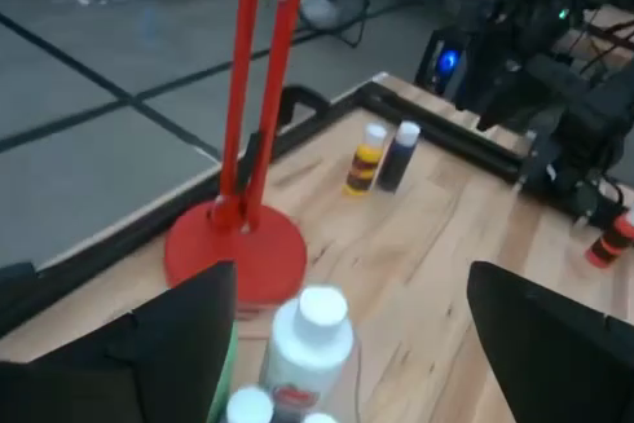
Sorting the white bottle near (311, 342) and the white cap near (250, 409) by pixel row counted from the top, largest first, which ends up first in the list: the white bottle near (311, 342) or the white cap near (250, 409)?
Answer: the white cap
Which edge of the white cap near (250, 409), left or right as the camera sees it, should a person grab to hold it at the end farthest from the gripper?
Answer: left
